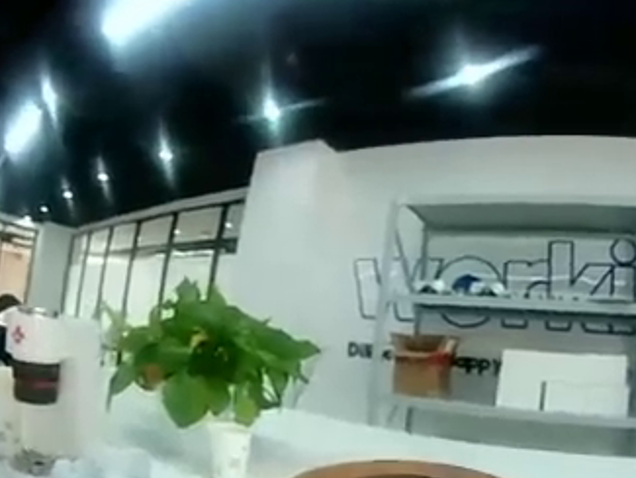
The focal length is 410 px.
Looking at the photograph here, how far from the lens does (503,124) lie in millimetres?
2919

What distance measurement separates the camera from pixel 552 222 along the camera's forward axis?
2.199 m

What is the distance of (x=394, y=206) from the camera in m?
2.365

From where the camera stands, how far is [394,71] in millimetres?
2813

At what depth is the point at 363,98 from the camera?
10.373ft

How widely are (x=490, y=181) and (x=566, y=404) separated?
5.606 ft

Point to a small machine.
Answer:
(34, 392)

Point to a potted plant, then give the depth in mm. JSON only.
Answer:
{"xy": [200, 371], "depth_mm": 621}

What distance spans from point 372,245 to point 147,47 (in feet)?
7.664

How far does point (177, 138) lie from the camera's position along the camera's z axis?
402.5 cm

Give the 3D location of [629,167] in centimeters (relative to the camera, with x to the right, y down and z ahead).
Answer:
(209.9, -59.6, 228.1)

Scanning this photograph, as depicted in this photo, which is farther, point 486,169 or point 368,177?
point 368,177

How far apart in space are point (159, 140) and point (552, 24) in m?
3.641

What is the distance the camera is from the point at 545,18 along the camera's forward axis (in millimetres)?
2018

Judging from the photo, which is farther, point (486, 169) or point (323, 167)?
point (323, 167)

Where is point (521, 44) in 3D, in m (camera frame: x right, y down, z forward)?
(1.218, -1.334, 2.273)

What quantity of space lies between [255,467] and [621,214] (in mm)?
2243

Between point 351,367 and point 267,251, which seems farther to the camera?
point 267,251

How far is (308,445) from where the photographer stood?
2.597ft
